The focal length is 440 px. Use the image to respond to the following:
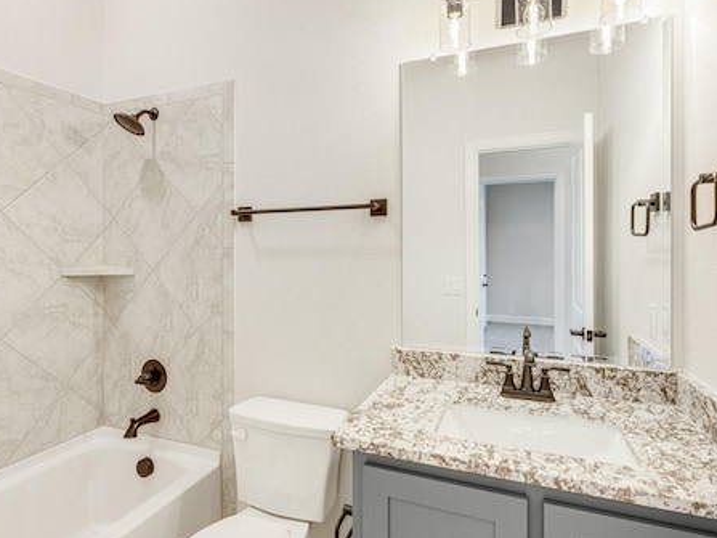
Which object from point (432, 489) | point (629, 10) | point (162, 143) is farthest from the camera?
point (162, 143)

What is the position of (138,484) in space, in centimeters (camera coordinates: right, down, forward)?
(-101, 98, 201)

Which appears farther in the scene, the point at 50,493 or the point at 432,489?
the point at 50,493

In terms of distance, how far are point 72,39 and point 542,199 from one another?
222cm

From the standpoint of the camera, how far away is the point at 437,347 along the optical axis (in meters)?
1.60

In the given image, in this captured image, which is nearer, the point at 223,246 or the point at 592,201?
the point at 592,201

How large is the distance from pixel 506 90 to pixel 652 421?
108 cm

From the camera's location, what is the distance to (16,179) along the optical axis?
1742 millimetres

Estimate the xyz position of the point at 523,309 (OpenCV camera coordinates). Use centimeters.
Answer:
(56, 13, 153)

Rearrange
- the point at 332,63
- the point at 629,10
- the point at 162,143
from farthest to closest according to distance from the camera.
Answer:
1. the point at 162,143
2. the point at 332,63
3. the point at 629,10

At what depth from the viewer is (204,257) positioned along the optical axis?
1925 mm

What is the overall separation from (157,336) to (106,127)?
108 centimetres

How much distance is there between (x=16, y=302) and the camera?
1.76m

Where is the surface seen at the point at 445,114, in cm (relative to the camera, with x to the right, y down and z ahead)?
(31, -55, 155)

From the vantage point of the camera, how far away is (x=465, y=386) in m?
1.52

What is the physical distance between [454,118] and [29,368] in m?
2.01

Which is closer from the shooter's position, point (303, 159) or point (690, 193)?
point (690, 193)

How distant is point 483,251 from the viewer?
61.8 inches

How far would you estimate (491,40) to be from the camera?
149 centimetres

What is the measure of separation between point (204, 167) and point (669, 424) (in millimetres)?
1870

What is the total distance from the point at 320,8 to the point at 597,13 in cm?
99

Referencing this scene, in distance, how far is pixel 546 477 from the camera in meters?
0.94

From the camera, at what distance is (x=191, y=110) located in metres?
1.91
